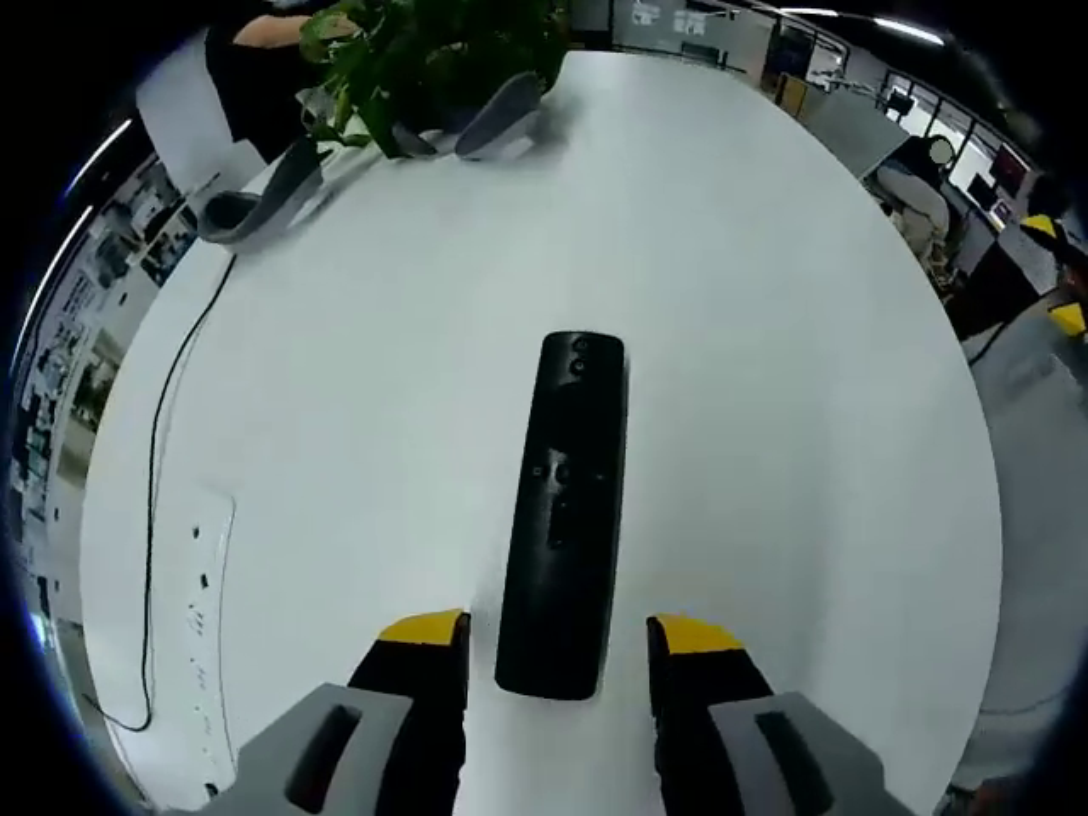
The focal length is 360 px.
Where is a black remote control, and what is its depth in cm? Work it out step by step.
Position in the image: (561, 568)
Opposite edges: (515, 509), (617, 521)
Span in the image = sqrt((617 - 515)^2 + (521 - 509)^2) = 103 px
Physical span: about 3.7 cm
Depth = focal length * physical span / span in the image = 360 * 3.7 / 103 = 12.9 cm
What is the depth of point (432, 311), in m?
0.18
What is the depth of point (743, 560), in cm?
13.0
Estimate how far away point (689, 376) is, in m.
0.16
